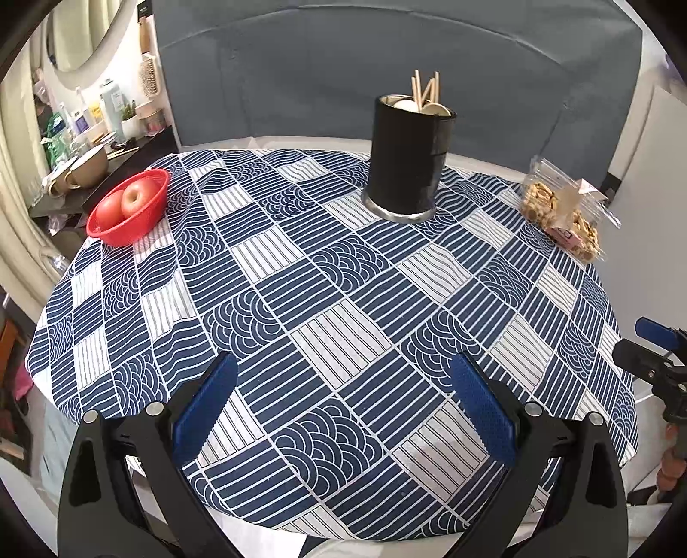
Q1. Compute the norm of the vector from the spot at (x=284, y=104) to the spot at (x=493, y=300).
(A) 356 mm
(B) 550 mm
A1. B

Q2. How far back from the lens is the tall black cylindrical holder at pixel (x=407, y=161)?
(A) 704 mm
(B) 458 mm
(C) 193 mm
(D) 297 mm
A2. D

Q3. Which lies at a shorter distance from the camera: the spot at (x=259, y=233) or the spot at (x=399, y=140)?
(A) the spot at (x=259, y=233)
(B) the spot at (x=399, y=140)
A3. B

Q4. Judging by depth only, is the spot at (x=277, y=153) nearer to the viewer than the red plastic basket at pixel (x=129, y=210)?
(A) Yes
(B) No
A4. B

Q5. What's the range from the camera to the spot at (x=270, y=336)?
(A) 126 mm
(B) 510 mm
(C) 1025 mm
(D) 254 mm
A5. D

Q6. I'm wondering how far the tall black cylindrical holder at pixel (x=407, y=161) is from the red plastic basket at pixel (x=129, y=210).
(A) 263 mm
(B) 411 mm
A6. B

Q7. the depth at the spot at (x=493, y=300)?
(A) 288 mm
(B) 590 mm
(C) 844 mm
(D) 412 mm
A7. A

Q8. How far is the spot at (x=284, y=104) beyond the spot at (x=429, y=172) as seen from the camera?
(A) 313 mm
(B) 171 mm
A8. B

